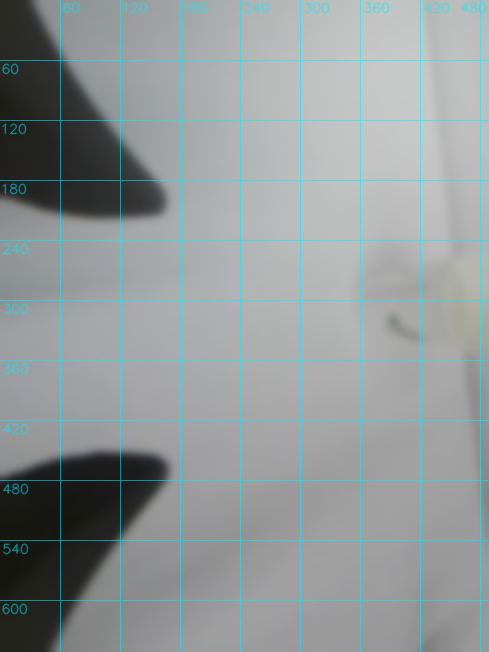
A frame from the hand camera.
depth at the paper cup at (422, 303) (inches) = 17
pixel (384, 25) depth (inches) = 21
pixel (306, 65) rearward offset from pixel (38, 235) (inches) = 6
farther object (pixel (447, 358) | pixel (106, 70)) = pixel (447, 358)
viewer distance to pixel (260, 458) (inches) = 17
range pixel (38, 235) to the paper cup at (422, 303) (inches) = 12
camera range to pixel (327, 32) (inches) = 19
